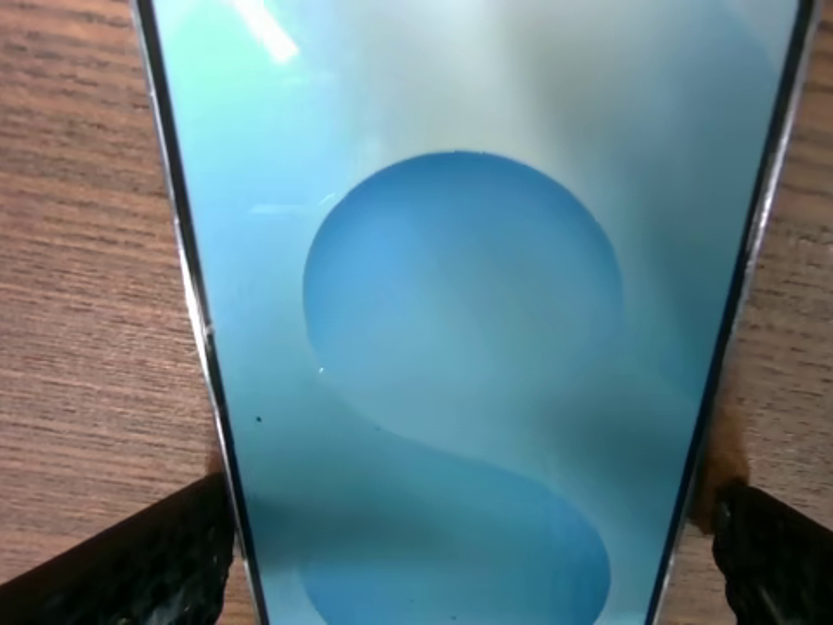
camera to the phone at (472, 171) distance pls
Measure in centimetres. 6.8 cm
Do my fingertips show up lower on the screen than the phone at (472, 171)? yes
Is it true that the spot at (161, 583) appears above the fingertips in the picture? no
